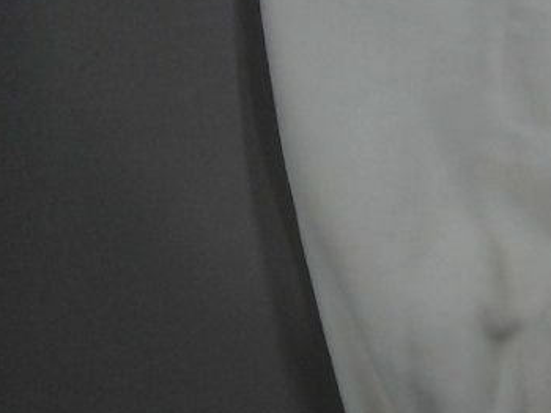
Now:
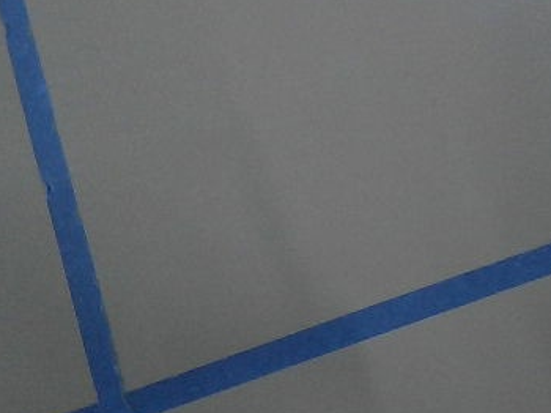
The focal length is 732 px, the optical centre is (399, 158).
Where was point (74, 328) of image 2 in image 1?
out of view
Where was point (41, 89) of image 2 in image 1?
out of view
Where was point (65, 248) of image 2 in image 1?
out of view
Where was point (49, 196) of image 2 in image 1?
out of view
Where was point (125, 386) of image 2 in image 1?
out of view
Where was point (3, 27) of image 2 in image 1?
out of view
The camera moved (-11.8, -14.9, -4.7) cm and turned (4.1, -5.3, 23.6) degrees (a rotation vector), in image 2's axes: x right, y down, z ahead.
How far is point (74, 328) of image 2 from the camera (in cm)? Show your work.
Same point in image 1: out of view, so can't triangulate
Depth by eye ≈ 25.0 cm
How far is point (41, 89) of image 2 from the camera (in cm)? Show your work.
Same point in image 1: out of view, so can't triangulate
Depth by eye ≈ 26.6 cm
